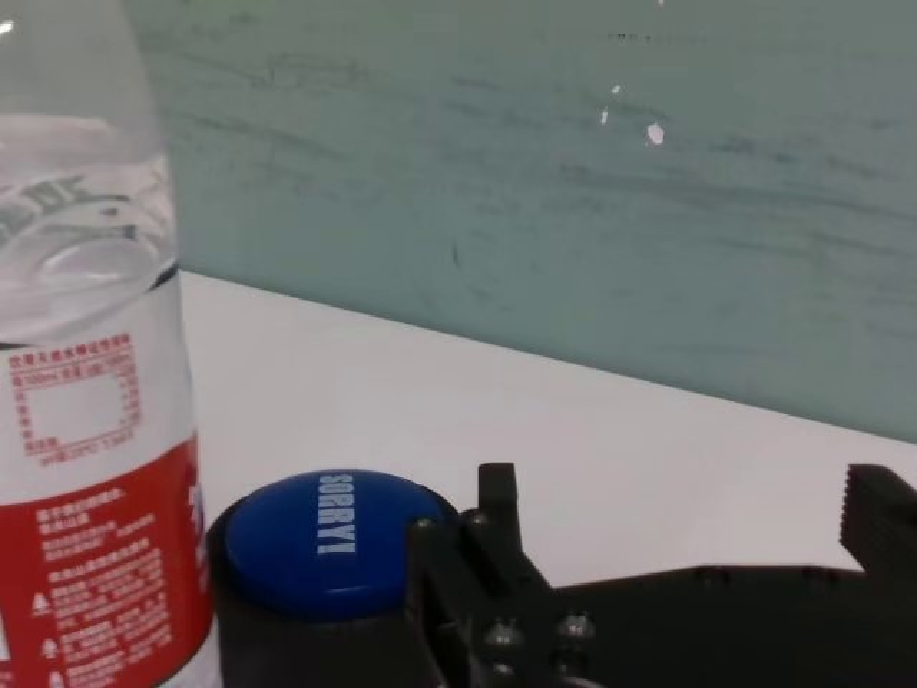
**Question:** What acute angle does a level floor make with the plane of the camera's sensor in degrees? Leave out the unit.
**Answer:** 67

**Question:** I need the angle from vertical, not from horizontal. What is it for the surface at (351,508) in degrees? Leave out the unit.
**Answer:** 80

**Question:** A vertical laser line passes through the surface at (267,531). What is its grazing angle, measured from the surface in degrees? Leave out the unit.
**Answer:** 75

